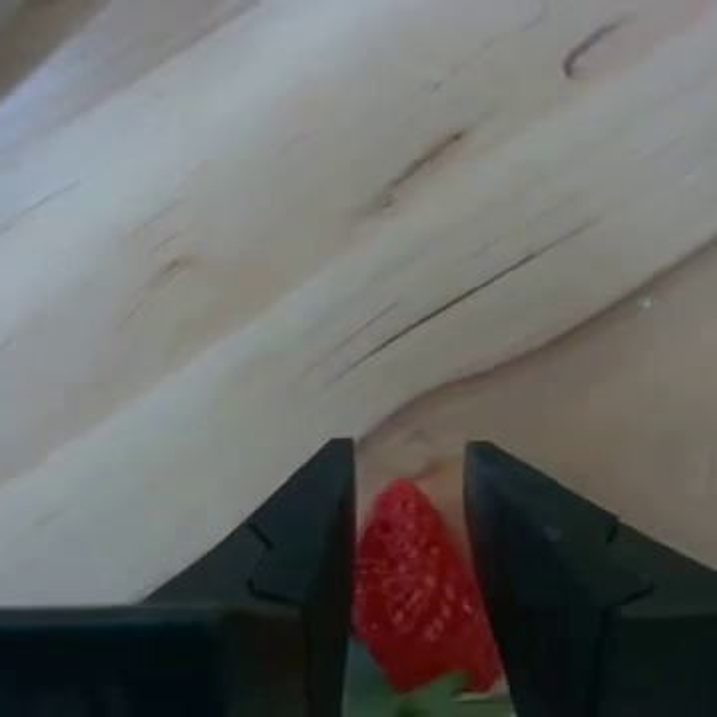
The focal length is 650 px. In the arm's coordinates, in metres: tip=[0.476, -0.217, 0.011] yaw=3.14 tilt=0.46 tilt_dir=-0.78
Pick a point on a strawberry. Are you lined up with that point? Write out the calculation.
Strawberry: at (421, 628)
Going straight down, the gripper lands at: (443, 459)
Offset right in the image: about 0.000 m
Offset up in the image: about -0.025 m
Image right, in the arm's axes = (cos(yaw), sin(yaw)) = (cos(3.14), sin(3.14)) = (-1.000, 0.002)
Image up, in the arm's axes = (-sin(yaw), cos(yaw)) = (-0.002, -1.000)
Move = offset right * image right + offset up * image up = 0.000 * (-1.000, 0.002) + (-0.025) * (-0.002, -1.000) = (0.000, 0.025) m
Goal = tip + move = (0.476, -0.217) + (0.000, 0.025) = (0.476, -0.192) m
Length of the move = sqrt(0.000^2 + 0.025^2) = 0.025 m
Lined up (within 0.02 m)? 0.025 >= 0.02, so no
